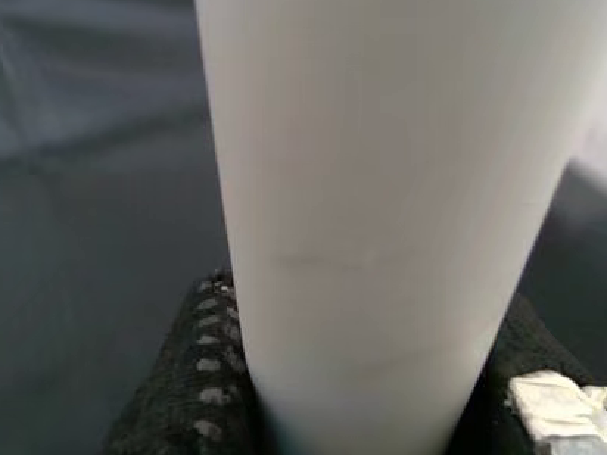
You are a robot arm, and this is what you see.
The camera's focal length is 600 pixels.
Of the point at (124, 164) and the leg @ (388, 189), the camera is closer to the leg @ (388, 189).
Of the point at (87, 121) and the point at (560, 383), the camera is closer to the point at (560, 383).
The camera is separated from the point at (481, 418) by 68 mm.
